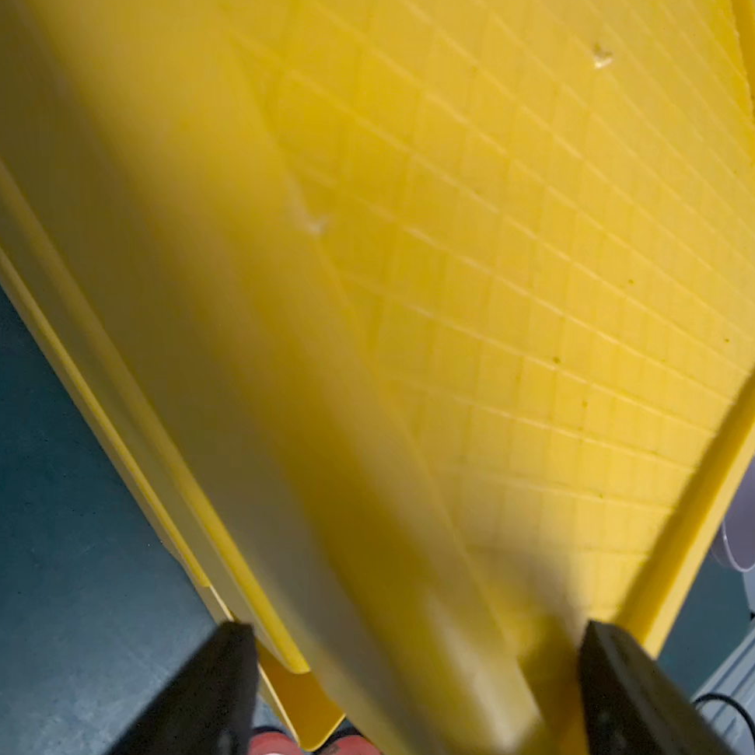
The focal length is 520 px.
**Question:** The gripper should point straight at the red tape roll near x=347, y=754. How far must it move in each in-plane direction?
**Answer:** left by 4.2 cm, down by 23.7 cm

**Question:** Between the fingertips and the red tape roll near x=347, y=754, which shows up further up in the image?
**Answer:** the fingertips

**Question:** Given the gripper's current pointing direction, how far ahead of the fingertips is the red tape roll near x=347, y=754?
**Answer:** 11.0 cm

